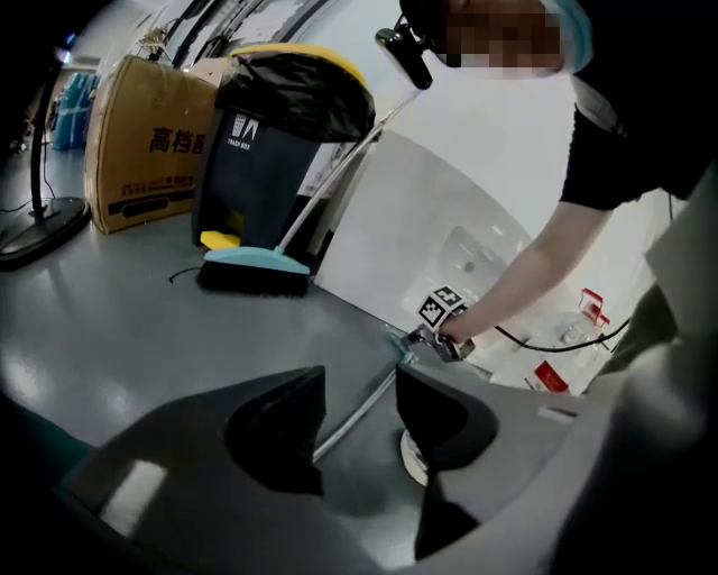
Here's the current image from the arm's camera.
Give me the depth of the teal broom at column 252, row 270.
About 36.0 centimeters
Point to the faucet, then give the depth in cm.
Not in this picture
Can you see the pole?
Yes
